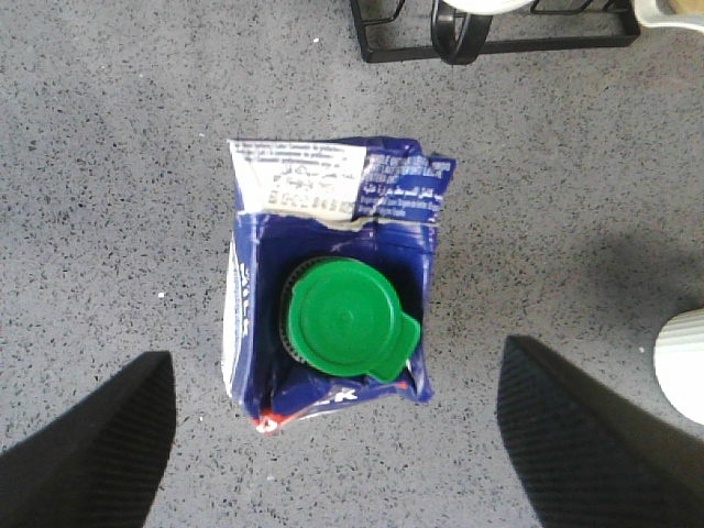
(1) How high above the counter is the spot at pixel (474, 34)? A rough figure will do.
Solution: about 0.10 meters
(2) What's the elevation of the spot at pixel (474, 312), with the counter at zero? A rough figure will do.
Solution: about 0.00 meters
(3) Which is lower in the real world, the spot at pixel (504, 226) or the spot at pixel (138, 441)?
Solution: the spot at pixel (504, 226)
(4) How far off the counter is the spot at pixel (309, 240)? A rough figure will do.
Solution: about 0.19 meters
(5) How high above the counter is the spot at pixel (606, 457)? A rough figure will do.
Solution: about 0.28 meters
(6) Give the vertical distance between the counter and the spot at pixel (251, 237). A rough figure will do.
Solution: about 0.20 meters
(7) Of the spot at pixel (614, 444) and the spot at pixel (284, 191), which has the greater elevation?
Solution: the spot at pixel (614, 444)
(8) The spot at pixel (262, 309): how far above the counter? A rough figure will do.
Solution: about 0.19 meters
